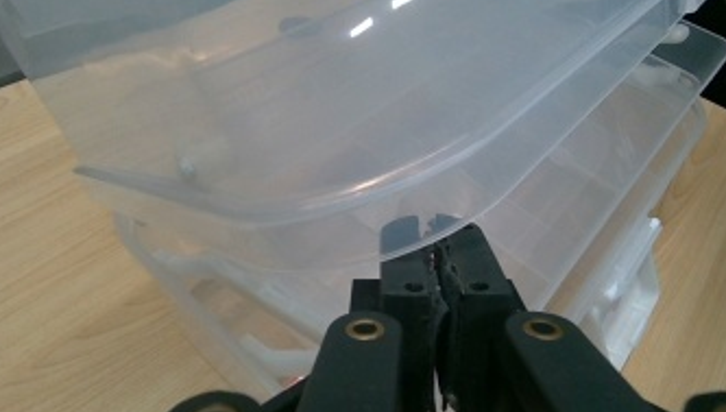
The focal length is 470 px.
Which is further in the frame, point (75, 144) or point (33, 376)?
point (75, 144)

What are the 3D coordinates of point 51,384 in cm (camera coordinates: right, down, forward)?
(-16.5, 9.5, 24.8)

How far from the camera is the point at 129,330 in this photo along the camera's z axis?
27.2 cm

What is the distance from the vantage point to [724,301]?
326 millimetres

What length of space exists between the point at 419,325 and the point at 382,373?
0.019 metres

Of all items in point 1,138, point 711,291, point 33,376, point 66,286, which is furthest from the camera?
point 1,138

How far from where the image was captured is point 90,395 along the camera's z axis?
24.7 centimetres

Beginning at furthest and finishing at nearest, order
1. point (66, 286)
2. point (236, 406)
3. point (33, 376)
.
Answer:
point (66, 286)
point (33, 376)
point (236, 406)

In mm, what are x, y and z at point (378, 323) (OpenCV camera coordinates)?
(3, 19, 76)

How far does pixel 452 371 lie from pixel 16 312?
0.287 m

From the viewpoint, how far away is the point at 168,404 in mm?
249

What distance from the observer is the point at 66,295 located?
281 mm

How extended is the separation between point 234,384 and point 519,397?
0.737 ft

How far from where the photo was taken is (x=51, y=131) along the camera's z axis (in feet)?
1.194

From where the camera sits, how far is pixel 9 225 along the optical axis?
0.307 metres

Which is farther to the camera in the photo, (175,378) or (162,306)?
(162,306)

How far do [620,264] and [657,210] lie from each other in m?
0.210

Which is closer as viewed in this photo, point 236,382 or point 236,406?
point 236,406

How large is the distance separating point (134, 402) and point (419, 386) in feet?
0.735

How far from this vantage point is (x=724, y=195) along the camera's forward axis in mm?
405

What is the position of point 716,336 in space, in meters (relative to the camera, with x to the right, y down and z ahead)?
(0.238, 0.088, 0.306)

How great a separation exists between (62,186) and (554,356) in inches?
14.06

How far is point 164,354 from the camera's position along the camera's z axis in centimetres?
26.6
